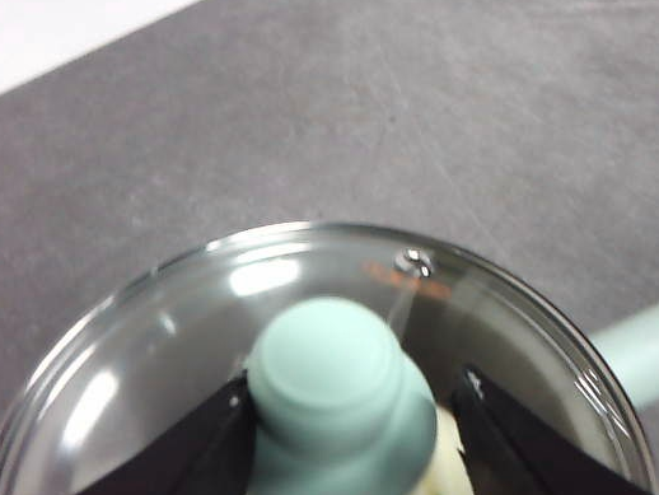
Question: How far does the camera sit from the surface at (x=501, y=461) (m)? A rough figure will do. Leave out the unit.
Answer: 0.09

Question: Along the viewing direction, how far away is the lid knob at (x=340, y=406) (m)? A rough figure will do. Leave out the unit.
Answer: 0.11

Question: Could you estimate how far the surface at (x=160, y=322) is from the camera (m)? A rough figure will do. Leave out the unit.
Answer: 0.18

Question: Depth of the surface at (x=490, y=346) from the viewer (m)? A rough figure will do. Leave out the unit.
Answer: 0.19

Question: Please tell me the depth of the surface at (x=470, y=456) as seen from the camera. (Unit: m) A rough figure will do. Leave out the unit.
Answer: 0.11

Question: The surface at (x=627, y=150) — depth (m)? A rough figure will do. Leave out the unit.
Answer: 0.45

